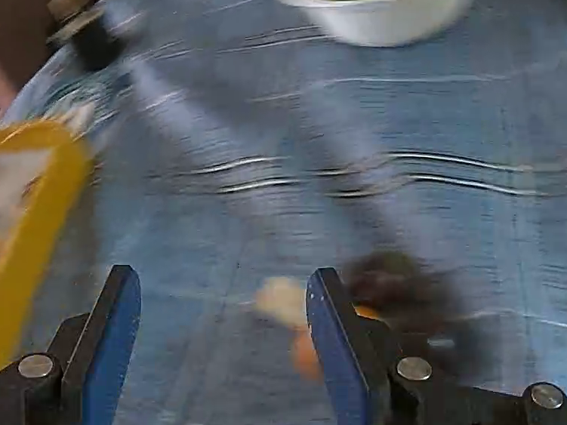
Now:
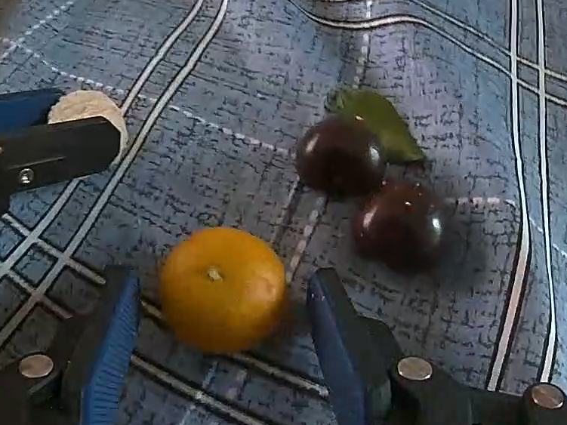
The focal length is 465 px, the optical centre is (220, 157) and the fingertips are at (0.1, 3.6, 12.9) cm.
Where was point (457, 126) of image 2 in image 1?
[459, 259]
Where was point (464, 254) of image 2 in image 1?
[475, 358]
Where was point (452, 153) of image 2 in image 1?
[459, 282]
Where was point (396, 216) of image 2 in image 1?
[419, 349]
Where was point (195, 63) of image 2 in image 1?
[253, 261]
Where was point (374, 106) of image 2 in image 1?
[393, 261]
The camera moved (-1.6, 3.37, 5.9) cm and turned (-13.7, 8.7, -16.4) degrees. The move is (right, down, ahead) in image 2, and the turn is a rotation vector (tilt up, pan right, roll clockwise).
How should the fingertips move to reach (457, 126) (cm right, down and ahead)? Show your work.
Same point in image 1: (459, 259)
Lens distortion: significant, but it mostly cancels in the depth
Without the rotation = (459, 259) rotated by (13.7, -8.7, 16.4) degrees = (350, 193)
Disparity in x = 350 − 457 = -107 px
Pixels from centre = 350 − 220 = 130 px
Depth = (focal length × move right − pixels from centre × move ahead) / disparity = (465 × (-1.6) − 130 × 5.9) / (-107) = (-744 − 767) / (-107) = -1511 / (-107) = 14.1 cm
Right of the camera ≈ 8.0 cm
Down from the camera ≈ -1.0 cm
From the fingertips = (right, down, depth) − fingertips = (8.0, -1.0, 14.1) − (0.1, 3.6, 12.9) = (7.9, -4.6, 1.2) cm
Between the fingers? no
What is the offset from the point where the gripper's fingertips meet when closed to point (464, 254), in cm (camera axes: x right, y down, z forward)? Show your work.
Same point in image 1: (475, 358)
Lens distortion: too large to triangulate
Depth ≈ 12.2 cm
Right of the camera ≈ 7.2 cm
Down from the camera ≈ 2.9 cm
From the fingertips = (right, down, depth) − fingertips = (7.2, 2.9, 12.2) − (0.1, 3.6, 12.9) = (7.1, -0.7, -0.7) cm
Between the fingers? no
